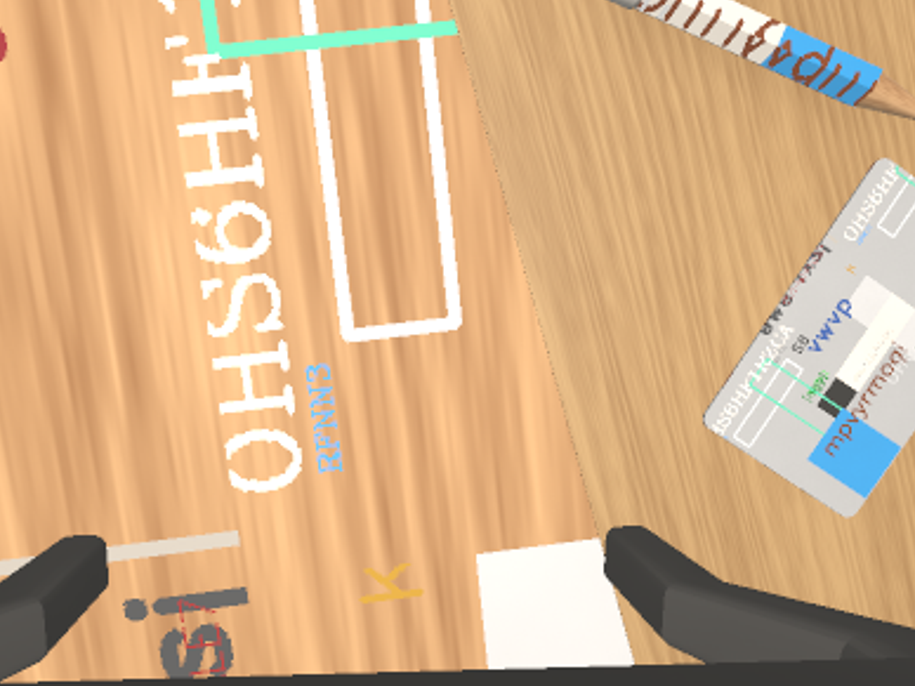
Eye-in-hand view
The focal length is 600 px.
Query: to point at the pencil how must the gripper move in left right and up down
Use cm.
Result: 9.8 right, 11.4 up
Query: Horizontal alignment with the card requires moving which way, left or right?
Result: right
Query: Along the tool's pointing axis, how far past the tip is the card? Use cm. Just the number.
Result: 4.8
